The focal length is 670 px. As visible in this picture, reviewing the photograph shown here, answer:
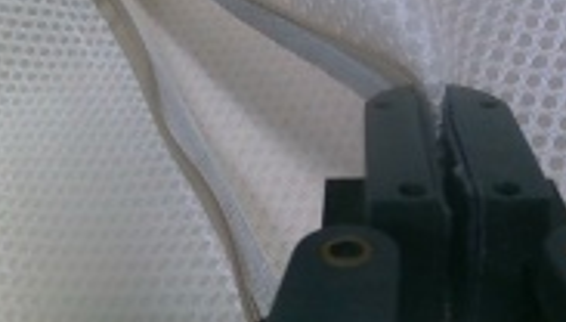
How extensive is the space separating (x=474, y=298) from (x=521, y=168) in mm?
17

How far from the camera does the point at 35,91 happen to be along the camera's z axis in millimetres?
192

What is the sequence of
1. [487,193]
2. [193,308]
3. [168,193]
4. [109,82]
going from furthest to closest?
[109,82] > [168,193] > [193,308] > [487,193]

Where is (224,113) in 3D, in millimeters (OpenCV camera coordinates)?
(-14, -12, 164)

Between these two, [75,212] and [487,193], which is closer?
[487,193]

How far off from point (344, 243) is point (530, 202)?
22 mm

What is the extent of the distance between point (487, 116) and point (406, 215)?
2.5cm

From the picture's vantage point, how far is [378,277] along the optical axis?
0.067 meters

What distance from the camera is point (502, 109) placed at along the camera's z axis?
0.094 meters

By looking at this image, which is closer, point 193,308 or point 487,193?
point 487,193

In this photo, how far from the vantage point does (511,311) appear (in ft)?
0.252

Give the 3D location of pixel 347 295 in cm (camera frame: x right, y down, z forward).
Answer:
(0.6, 1.3, 6.4)

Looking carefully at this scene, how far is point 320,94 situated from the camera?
147mm

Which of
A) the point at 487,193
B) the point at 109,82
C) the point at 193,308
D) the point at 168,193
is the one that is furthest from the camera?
the point at 109,82

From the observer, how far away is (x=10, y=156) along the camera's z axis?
18.5 centimetres

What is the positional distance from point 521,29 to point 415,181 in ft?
0.198

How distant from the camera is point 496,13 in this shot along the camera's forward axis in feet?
0.411

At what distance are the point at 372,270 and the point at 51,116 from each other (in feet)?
0.456

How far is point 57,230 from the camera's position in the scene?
0.541 feet

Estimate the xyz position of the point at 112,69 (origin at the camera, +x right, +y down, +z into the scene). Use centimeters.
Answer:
(-4.4, -2.5, 18.4)

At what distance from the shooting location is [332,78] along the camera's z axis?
0.144 m

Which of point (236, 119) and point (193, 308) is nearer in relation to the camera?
point (193, 308)
